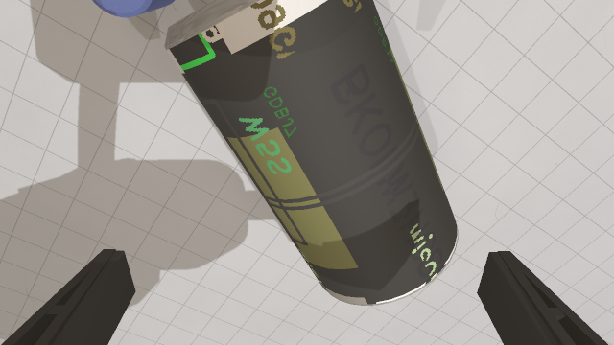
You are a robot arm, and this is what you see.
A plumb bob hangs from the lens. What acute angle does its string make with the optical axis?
28 degrees.
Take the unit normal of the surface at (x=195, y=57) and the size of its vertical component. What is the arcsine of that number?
52 degrees.
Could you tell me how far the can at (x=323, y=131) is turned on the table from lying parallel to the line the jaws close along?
63 degrees.
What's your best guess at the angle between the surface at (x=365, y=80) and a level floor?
38 degrees.
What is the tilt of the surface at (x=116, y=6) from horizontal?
1 degree.
